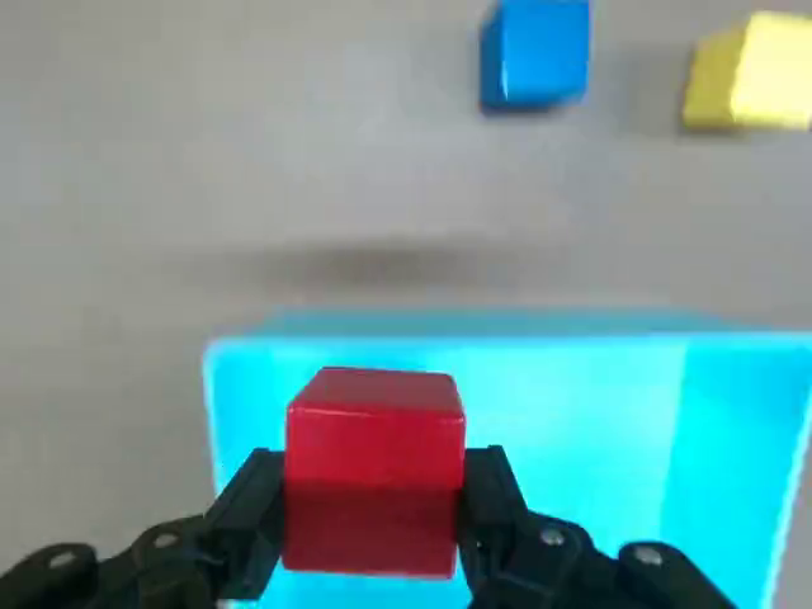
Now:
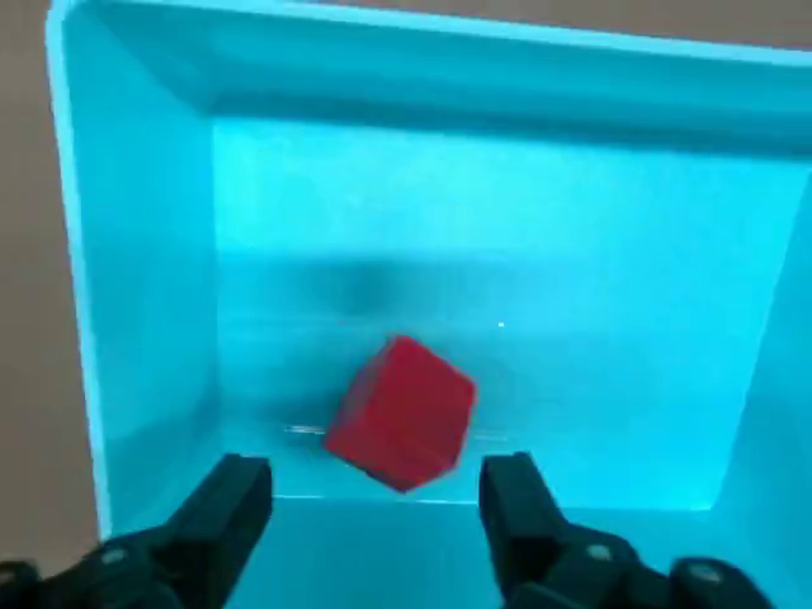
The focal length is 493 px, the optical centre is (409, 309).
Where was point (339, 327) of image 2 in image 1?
hidden
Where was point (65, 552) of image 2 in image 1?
out of view
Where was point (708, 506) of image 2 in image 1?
hidden
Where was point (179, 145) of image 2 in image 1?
[256, 365]
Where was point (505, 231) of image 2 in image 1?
[477, 386]
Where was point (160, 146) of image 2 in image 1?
[248, 376]
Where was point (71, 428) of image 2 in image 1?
hidden
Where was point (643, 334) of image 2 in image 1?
[583, 446]
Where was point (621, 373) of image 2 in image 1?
[569, 474]
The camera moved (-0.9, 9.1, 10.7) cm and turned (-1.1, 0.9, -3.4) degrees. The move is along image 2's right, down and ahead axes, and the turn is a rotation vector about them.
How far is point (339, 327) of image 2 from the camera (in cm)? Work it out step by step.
Same point in image 1: hidden, so can't triangulate
Depth ~ 25.7 cm
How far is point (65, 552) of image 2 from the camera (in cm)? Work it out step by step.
Same point in image 1: out of view, so can't triangulate
Depth ~ 28.6 cm
